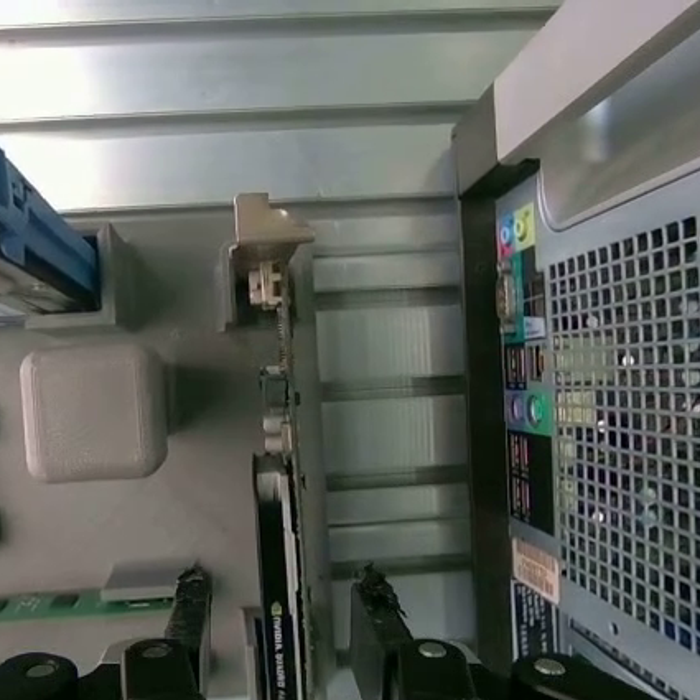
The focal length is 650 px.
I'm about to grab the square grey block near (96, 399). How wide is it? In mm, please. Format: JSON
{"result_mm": 30}
